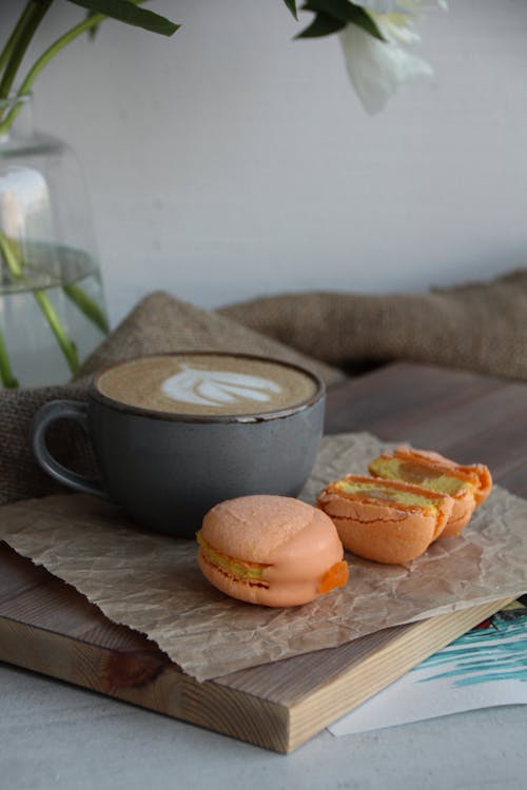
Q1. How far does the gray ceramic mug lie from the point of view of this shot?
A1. 648 mm

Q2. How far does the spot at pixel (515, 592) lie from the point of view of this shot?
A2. 634 mm

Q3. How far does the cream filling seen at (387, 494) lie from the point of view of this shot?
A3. 663 mm

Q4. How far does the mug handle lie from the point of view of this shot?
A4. 693 mm

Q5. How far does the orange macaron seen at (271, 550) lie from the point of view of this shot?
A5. 605 mm

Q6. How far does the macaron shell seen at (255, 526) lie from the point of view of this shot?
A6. 612 mm

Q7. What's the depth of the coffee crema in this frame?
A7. 694 mm

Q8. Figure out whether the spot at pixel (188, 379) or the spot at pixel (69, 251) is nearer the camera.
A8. The spot at pixel (188, 379)

